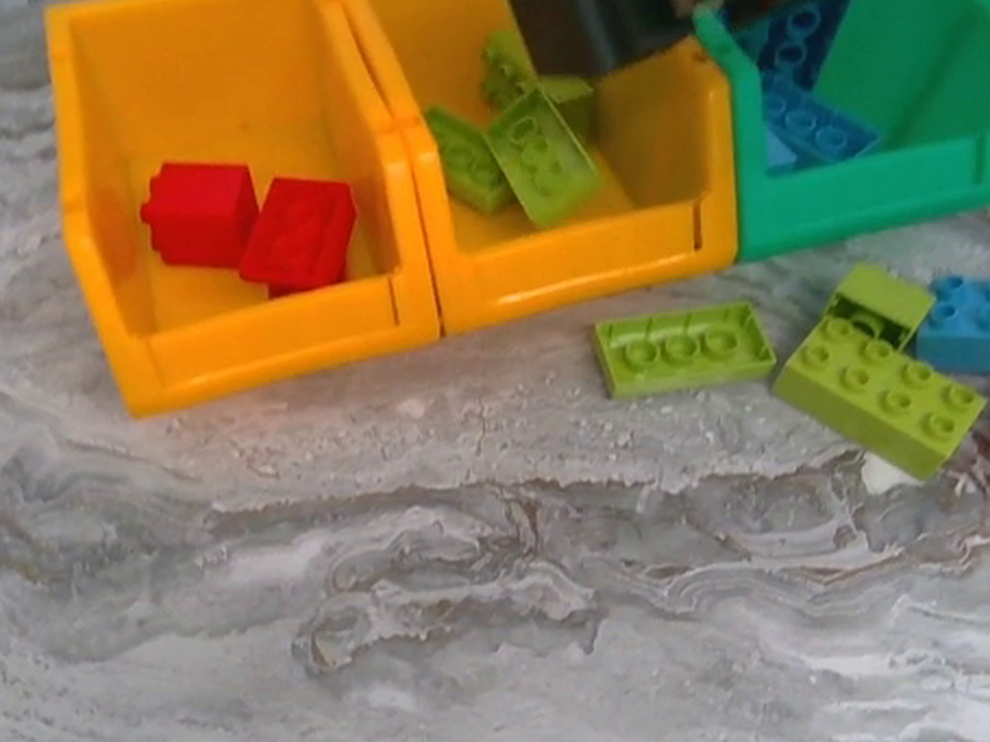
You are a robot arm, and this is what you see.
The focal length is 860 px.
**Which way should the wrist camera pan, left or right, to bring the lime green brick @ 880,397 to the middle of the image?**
right

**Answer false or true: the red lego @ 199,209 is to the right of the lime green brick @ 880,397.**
false

